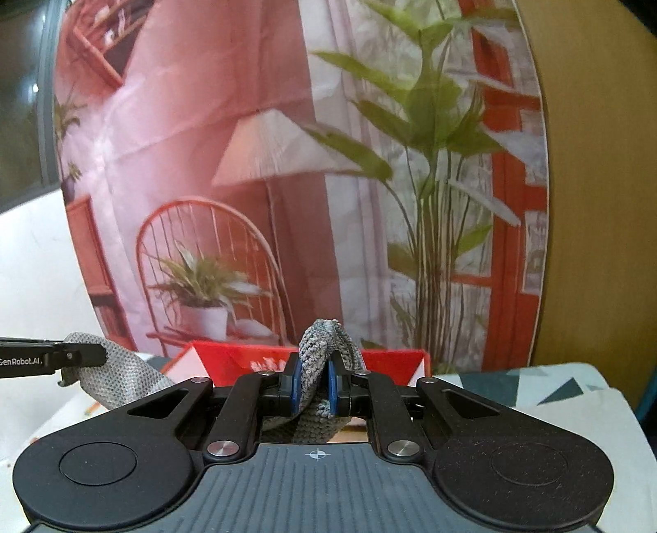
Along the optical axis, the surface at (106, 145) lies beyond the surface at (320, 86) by 15.5 cm.
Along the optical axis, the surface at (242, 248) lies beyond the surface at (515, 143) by 21.6 cm.
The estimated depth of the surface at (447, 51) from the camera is 34.1 cm.
